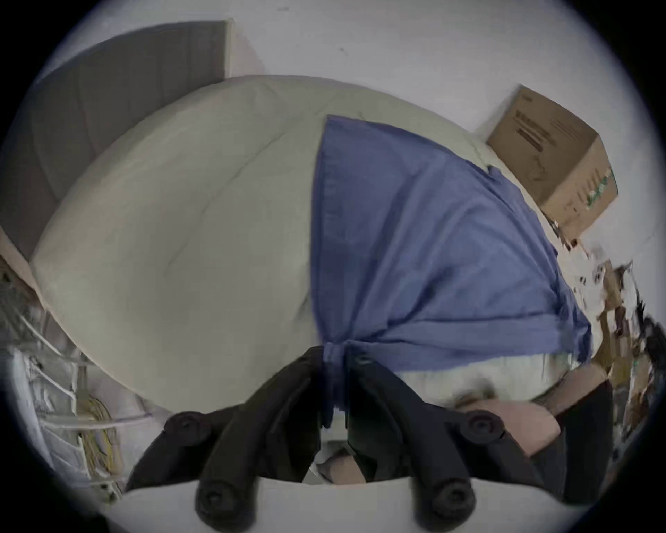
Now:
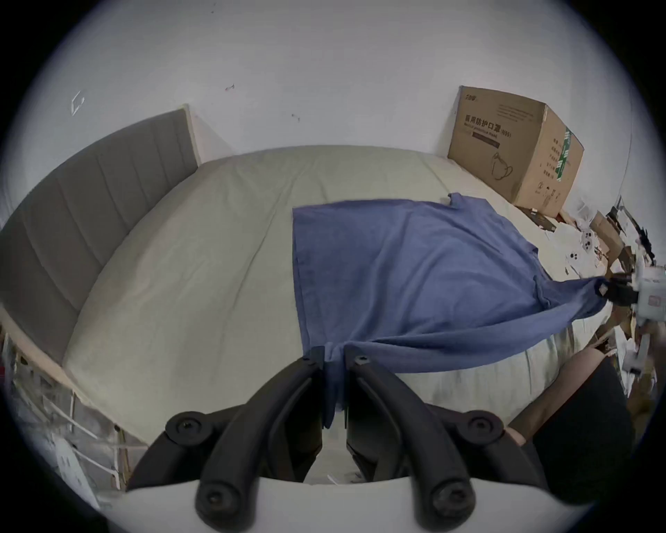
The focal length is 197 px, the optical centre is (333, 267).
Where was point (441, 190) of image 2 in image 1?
[479, 162]
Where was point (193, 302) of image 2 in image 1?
[179, 178]
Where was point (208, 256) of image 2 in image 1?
[214, 138]
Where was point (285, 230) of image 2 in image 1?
[313, 130]
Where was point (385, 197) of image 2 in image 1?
[426, 142]
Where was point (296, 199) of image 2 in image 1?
[330, 112]
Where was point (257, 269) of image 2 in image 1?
[270, 153]
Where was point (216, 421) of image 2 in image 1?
on the gripper
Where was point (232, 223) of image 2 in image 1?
[252, 116]
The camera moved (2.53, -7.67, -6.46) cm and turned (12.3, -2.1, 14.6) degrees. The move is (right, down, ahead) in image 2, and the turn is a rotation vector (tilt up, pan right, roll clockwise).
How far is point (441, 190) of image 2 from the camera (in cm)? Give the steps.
Match in image 1: (479, 162)
Lens distortion: too large to triangulate
Depth by eye ≈ 56.1 cm
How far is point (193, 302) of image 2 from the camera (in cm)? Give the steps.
Match in image 1: (179, 178)
Lens distortion: too large to triangulate
Depth by eye ≈ 26.5 cm
